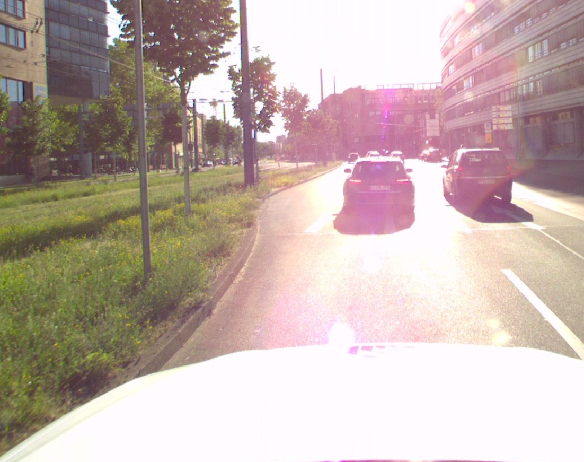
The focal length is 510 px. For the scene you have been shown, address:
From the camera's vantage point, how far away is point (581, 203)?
13216 mm

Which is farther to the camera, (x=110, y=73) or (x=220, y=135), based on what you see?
(x=110, y=73)

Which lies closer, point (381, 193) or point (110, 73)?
point (381, 193)

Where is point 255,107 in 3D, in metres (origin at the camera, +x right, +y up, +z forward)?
(-1.53, 5.51, 23.25)

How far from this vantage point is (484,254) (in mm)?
7527

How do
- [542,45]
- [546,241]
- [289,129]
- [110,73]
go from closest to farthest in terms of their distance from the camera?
[546,241]
[289,129]
[542,45]
[110,73]

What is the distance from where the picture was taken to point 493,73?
51.2 m

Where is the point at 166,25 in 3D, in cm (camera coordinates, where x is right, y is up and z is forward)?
(-248, 411, 1045)

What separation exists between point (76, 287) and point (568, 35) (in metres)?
40.6

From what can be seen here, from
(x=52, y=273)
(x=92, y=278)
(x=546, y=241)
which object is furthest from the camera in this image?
(x=546, y=241)

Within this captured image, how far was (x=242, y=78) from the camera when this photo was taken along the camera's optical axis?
65.4 feet

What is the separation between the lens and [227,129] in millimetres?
68068

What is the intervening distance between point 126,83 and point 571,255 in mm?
80572

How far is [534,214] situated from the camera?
1156 centimetres

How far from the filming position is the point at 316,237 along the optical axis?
31.4 ft

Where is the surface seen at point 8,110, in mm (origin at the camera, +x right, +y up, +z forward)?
(-12825, 5691, 25818)

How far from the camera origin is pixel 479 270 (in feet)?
21.1

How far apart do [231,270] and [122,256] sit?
77.3 inches

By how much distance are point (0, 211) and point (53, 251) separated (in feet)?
46.7

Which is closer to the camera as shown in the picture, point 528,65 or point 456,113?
point 528,65

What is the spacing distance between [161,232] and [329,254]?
3.77 metres

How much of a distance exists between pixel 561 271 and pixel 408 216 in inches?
241

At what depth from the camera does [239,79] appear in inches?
885
